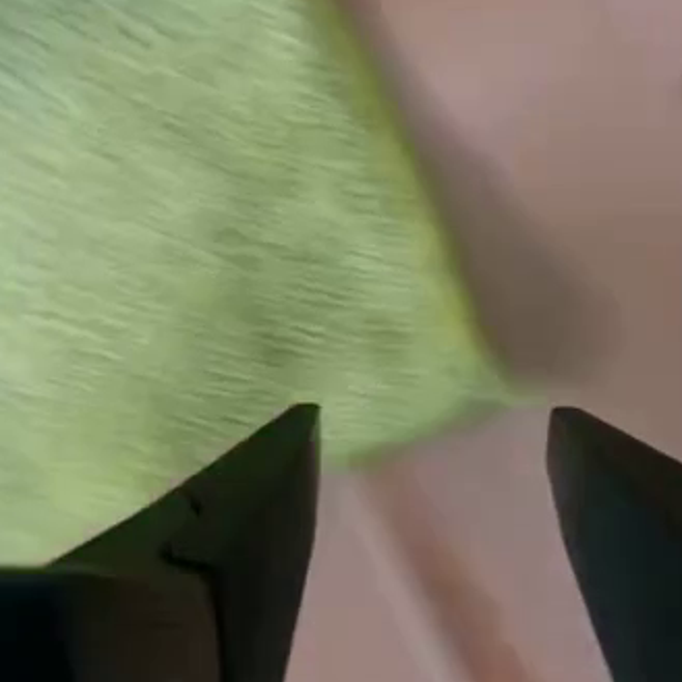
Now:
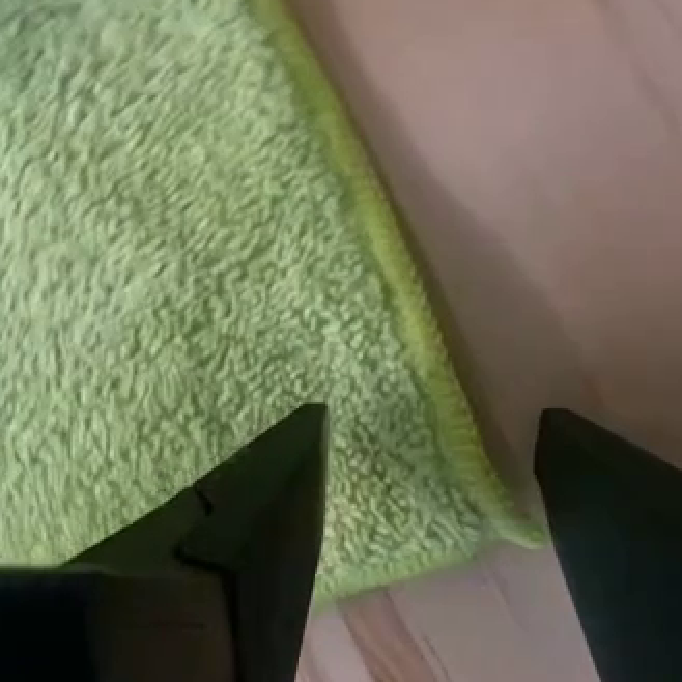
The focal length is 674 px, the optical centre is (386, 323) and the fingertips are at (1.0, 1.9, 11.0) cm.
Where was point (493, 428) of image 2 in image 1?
[484, 310]
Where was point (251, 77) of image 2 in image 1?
[291, 35]
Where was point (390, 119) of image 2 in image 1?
[403, 72]
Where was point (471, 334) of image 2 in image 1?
[466, 237]
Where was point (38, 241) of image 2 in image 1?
[95, 167]
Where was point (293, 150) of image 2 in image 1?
[325, 93]
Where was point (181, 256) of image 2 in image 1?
[221, 176]
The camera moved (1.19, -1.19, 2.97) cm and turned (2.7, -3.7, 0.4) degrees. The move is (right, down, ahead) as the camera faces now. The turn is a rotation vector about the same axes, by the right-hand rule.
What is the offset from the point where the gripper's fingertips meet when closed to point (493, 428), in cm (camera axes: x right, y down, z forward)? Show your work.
Same point in image 1: (484, 310)
Lens distortion: small
Corrected for the turn = (484, 310) rotated by (-2.7, 3.7, -0.4) degrees = (529, 341)
Disparity in y = 341 − 428 = -87 px
Pixels from centre = 341 − 323 = 18 px
Depth = (focal length × move down − pixels from centre × move ahead) / disparity = (674 × (-1.19) − 18 × 2.97) / (-87) = (-802.06 − 53.46) / (-87) = -855.52 / (-87) = 9.8 cm
Right of the camera = (x − centre x) × depth / focal length = (493 − 386) × 9.8 / 674 = 1.6 cm
Down from the camera = (y − centre y) × depth / focal length = (428 − 323) × 9.8 / 674 = 1.5 cm
Offset = (right, down, depth) − fingertips = (1.6, 1.5, 9.8) − (1.0, 1.9, 11.0) = (0.6, -0.4, -1.2) cm
Is that point where the fingertips would close? yes
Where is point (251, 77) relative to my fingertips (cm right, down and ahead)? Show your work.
Same point in image 1: (291, 35)
Lens distortion: small
Corrected for the turn = (291, 35) rotated by (-2.7, 3.7, -0.4) degrees = (335, 74)
Disparity in x = 335 − 251 = 84 px
Pixels from centre = 335 − 386 = -51 px
Depth = (focal length × move right − pixels from centre × move ahead) / disparity = (674 × 1.19 − (-51) × 2.97) / 84 = (802.06 − (-151.47)) / 84 = 953.53 / 84 = 11.4 cm
Right of the camera = (x − centre x) × depth / focal length = (251 − 386) × 11.4 / 674 = -2.3 cm
Down from the camera = (y − centre y) × depth / focal length = (77 − 323) × 11.4 / 674 = -4.2 cm
Offset = (right, down, depth) − fingertips = (-2.3, -4.2, 11.4) − (1.0, 1.9, 11.0) = (-3.3, -6.1, 0.4) cm
Is that point where the fingertips would close? no
